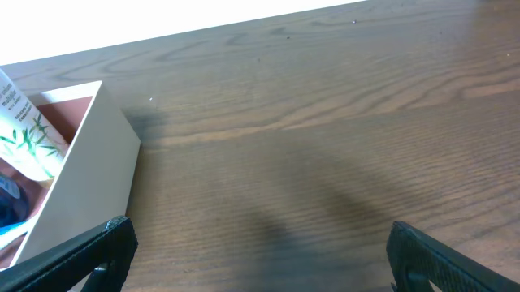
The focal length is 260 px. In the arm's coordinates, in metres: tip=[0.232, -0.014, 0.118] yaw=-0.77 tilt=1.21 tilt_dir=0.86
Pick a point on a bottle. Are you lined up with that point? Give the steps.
Bottle: pixel (33, 144)
Where the gripper would land if lowered straight down: below the image
Gap right in the image ≈ -0.224 m
Gap up in the image ≈ 0.131 m
Image right, in the arm's axes = (cos(yaw), sin(yaw)) = (cos(-0.77), sin(-0.77)) = (0.718, -0.696)
Image up, in the arm's axes = (-sin(yaw), cos(yaw)) = (0.696, 0.718)
Move = gap right · image right + gap up · image up = -0.224 · (0.718, -0.696) + 0.131 · (0.696, 0.718) = (-0.070, 0.250) m
Target = tip + move = (0.232, -0.014) + (-0.070, 0.250) = (0.162, 0.236) m
Length of the move = √((-0.070)² + 0.250²) = 0.260 m
Lined up (within 0.02 m)? 0.260 ≥ 0.02, so no
